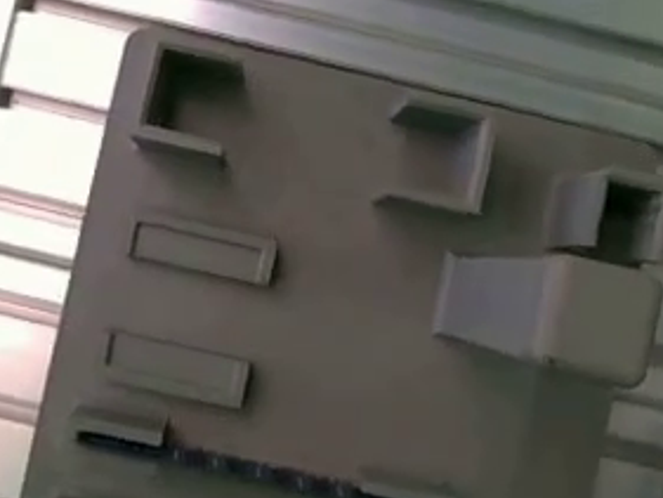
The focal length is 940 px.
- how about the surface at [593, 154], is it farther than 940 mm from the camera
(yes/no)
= No
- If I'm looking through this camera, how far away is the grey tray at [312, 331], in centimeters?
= 36.7
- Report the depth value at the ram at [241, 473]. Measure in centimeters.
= 35.6
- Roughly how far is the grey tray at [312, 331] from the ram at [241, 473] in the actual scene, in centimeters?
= 6.0
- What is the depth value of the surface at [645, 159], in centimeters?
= 38.6
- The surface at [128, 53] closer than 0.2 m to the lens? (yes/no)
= No
